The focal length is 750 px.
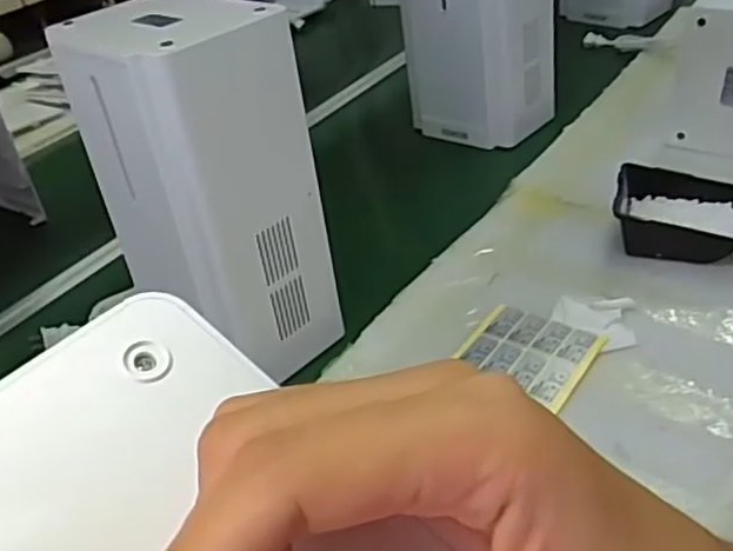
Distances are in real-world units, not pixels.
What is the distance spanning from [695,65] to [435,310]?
20.39 inches

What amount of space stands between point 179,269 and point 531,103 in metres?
0.659

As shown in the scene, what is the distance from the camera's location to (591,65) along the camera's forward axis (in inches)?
56.15

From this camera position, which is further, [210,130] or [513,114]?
[513,114]

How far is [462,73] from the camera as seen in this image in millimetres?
1105

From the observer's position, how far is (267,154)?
66.1 centimetres

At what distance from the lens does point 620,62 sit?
136.3 cm

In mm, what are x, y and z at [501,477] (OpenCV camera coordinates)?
(23, 34, 128)

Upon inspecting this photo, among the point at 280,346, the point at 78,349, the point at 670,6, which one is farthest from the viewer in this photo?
the point at 670,6

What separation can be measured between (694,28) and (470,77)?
0.997ft

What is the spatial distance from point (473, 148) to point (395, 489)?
1.087 meters

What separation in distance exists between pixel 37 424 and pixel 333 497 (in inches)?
3.50

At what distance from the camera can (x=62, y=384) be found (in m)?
0.181

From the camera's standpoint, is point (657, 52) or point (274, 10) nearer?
point (274, 10)

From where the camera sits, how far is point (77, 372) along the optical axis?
0.602 ft

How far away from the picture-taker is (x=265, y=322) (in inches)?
28.52

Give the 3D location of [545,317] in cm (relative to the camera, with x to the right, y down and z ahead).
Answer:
(18.5, 4.3, 77.8)

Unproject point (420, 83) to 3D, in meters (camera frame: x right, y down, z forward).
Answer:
(0.084, -0.300, 1.166)

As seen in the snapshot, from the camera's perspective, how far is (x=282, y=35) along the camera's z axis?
2.053ft

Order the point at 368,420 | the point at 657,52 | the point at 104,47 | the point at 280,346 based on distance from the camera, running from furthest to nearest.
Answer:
the point at 657,52, the point at 280,346, the point at 104,47, the point at 368,420

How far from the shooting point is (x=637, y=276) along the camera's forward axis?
2.784ft

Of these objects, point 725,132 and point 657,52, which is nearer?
point 725,132

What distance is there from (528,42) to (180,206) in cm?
67.7
